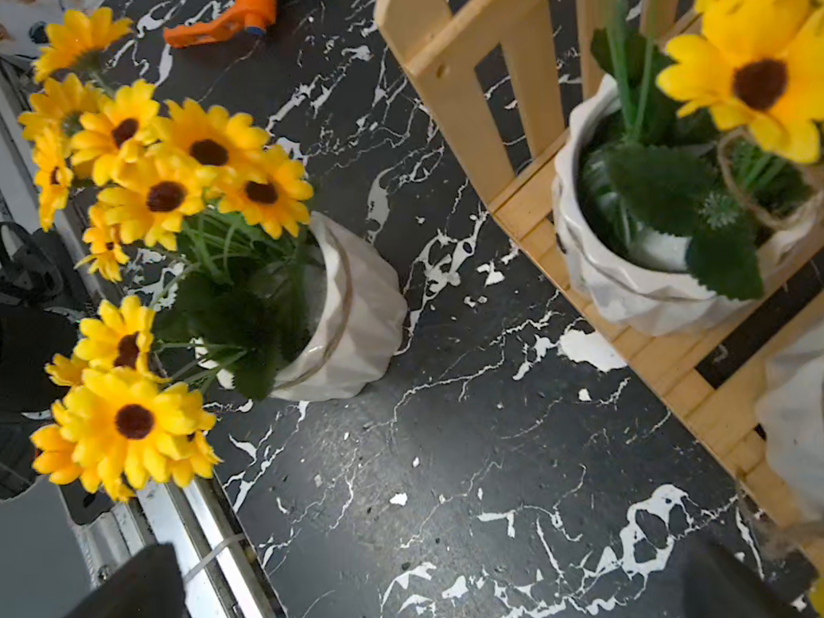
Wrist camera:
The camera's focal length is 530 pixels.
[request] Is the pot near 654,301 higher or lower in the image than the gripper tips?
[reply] higher
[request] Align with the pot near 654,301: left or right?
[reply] right
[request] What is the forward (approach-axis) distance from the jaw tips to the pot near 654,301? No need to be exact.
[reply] 97 mm
